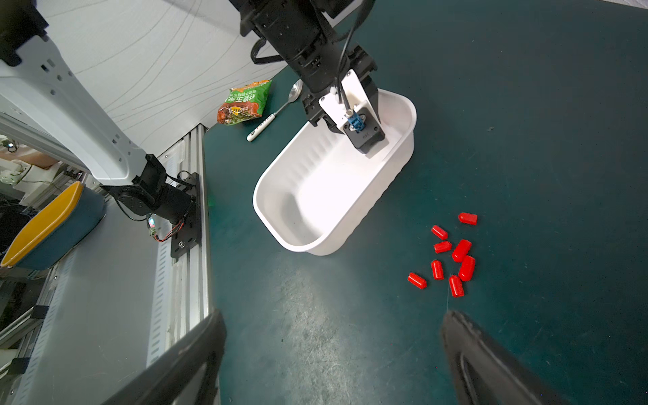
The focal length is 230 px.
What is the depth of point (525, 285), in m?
0.228
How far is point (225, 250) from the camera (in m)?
0.419
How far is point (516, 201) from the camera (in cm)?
26.6
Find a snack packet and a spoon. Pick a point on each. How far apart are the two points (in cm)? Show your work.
Snack packet: pixel (244, 106), depth ~ 56.3 cm
Spoon: pixel (257, 131), depth ~ 54.6 cm
Offset in the image plane ~ 7.4 cm
Depth offset = 56.3 - 54.6 = 1.7 cm
Distance = sqrt(offset in the image plane**2 + depth offset**2) = sqrt(7.4**2 + 1.7**2) = 7.6 cm
